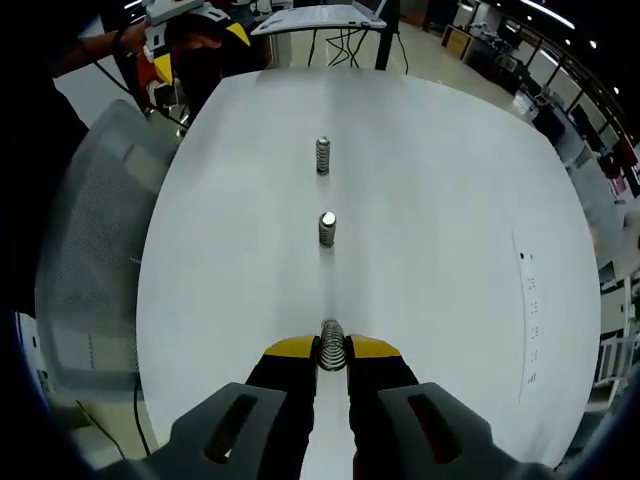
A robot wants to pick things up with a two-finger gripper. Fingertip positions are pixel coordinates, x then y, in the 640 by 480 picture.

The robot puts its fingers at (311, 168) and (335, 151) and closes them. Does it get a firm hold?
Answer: Yes

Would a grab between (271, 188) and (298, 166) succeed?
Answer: No

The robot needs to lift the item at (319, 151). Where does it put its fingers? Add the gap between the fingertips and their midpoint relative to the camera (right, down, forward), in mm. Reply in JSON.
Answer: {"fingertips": [[314, 146], [333, 172]], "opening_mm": 47, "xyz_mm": [-5, -100, 234]}

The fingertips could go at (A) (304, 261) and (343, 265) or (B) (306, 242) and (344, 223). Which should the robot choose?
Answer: B

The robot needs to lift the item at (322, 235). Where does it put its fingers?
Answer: [[307, 232], [344, 235]]

